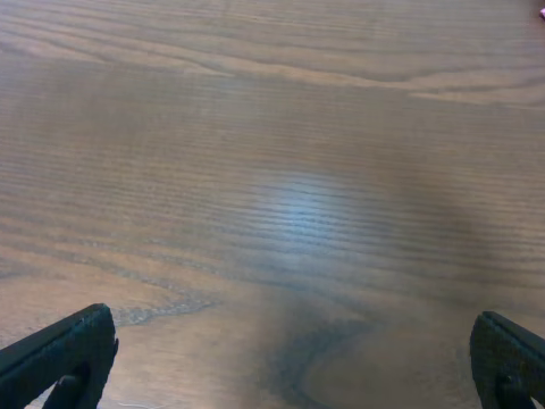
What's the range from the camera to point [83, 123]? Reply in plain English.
Relative to the camera, point [83, 123] sits at a depth of 0.264 m.
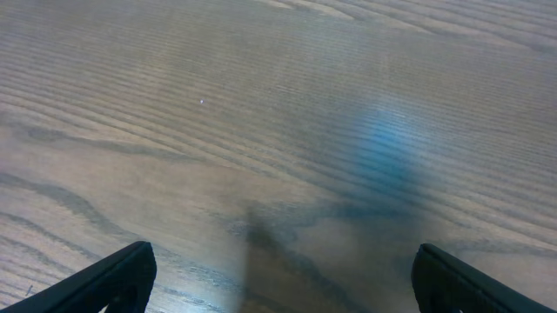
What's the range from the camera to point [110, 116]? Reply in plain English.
Relative to the camera, point [110, 116] sits at a depth of 0.231 m.
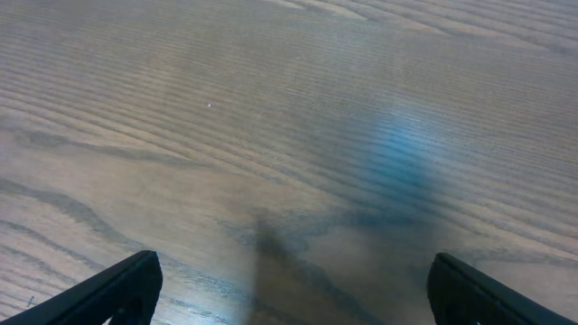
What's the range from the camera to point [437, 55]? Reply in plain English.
Relative to the camera, point [437, 55] sits at a depth of 0.252 m.
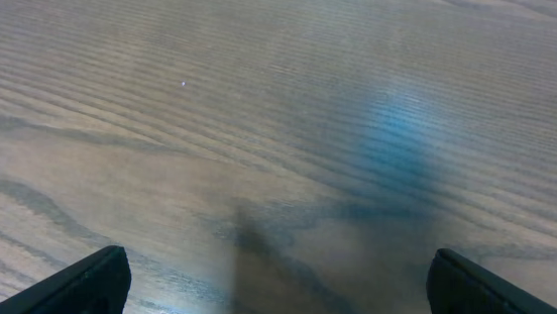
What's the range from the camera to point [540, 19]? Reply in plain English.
Relative to the camera, point [540, 19] sits at a depth of 0.253 m.
